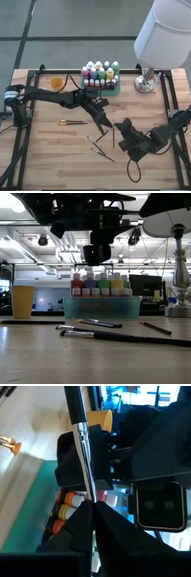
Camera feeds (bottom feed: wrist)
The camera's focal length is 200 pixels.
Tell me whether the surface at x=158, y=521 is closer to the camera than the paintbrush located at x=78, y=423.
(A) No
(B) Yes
A
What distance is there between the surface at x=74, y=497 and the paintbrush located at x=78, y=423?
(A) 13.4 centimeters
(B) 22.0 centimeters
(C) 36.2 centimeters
C
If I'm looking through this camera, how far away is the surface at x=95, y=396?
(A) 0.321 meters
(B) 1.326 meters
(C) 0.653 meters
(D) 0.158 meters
C
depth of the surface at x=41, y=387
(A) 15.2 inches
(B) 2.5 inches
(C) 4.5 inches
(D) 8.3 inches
A
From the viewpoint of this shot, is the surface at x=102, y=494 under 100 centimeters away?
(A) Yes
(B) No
A
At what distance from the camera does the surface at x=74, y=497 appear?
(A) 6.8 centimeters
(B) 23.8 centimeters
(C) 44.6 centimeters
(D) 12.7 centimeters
C
